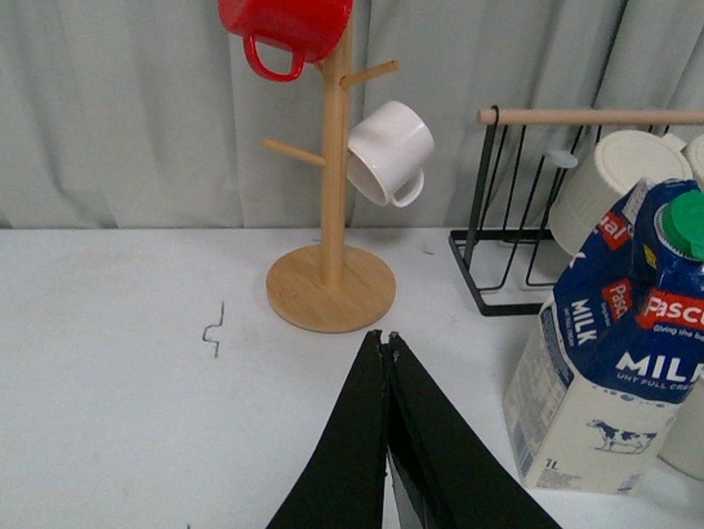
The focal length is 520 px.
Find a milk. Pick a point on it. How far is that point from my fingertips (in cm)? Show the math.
Where the fingertips would meet: at (371, 336), depth ≈ 10.2 cm
Milk: at (616, 342), depth ≈ 25.3 cm
Forward = object depth - fingertip depth = 25.3 - 10.2 = 15.1 cm
Right of the fingertips ≈ 13.5 cm
Down from the fingertips ≈ 3.6 cm
Straight-line distance = sqrt(forward^2 + right^2 + down^2) = sqrt(15.1^2 + 13.5^2 + 3.6^2) = 20.6 cm
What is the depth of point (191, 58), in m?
0.460
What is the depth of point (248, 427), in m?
0.373
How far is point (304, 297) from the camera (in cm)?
47.6
